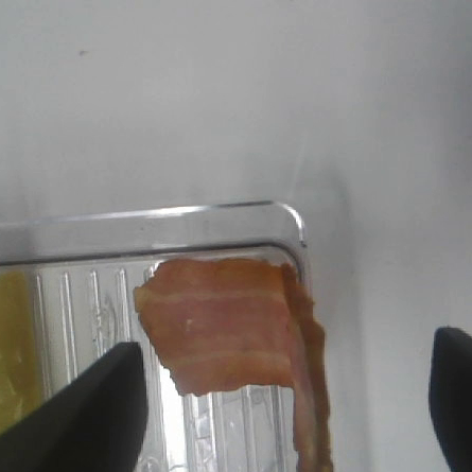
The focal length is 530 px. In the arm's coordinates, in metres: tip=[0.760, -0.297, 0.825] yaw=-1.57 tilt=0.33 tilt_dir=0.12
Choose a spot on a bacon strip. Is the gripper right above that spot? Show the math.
Bacon strip: pixel (228, 324)
Going straight down, the gripper lands at: (283, 319)
Error right in the picture ~ -0.018 m
Error up in the picture ~ -0.002 m
Picture right, in the arm's axes = (cos(yaw), sin(yaw)) = (cos(-1.57), sin(-1.57)) = (0.001, -1.000)
Picture up, in the arm's axes = (-sin(yaw), cos(yaw)) = (1.000, 0.001)
Move = error right * picture right + error up * picture up = -0.018 * (0.001, -1.000) + (-0.002) * (1.000, 0.001) = (-0.002, 0.018) m
New position = tip + move = (0.760, -0.297) + (-0.002, 0.018) = (0.758, -0.279) m
Distance to move = sqrt((-0.002)**2 + 0.018**2) = 0.018 m
Lined up (within 0.02 m)? 0.018 < 0.02, so yes
